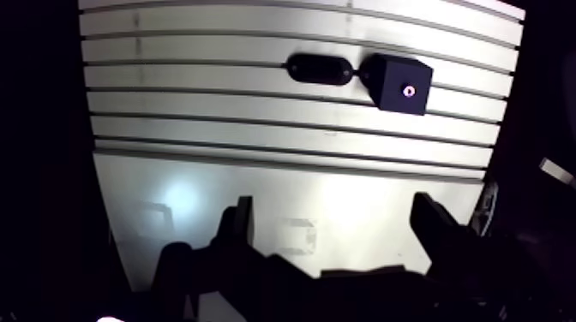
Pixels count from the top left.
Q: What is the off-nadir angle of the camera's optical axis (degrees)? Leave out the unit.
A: 26
